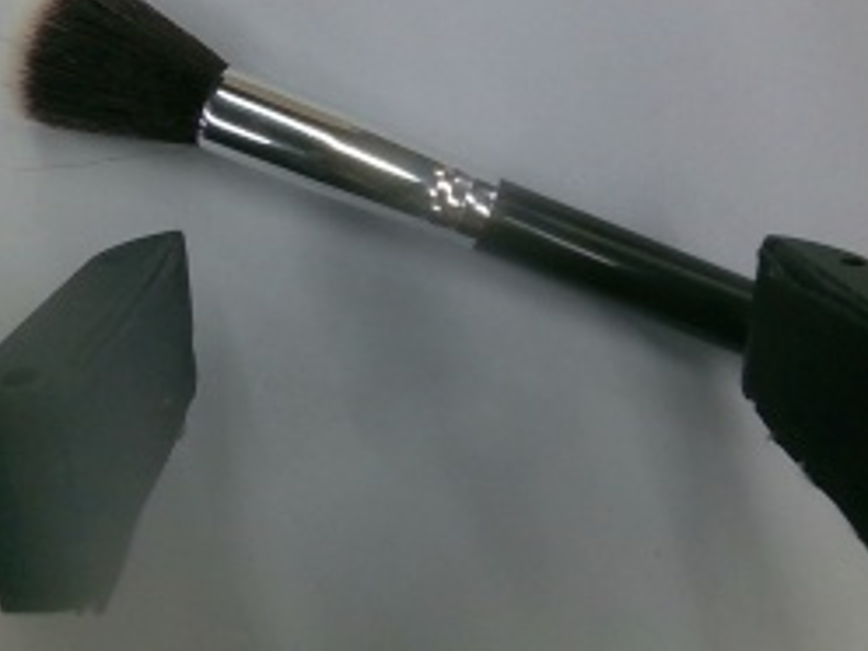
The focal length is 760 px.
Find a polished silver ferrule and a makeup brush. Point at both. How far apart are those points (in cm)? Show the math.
Polished silver ferrule: pixel (260, 124), depth ≈ 11.5 cm
Makeup brush: pixel (120, 75), depth ≈ 11.1 cm
Offset across the image ≈ 2.1 cm
Depth offset = 11.5 − 11.1 = 0.4 cm
Distance = √(offset across the image² + depth offset²) = √(2.1² + 0.4²) = 2.1 cm
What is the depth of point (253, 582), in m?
0.129
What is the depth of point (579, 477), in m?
0.126
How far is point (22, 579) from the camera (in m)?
0.067
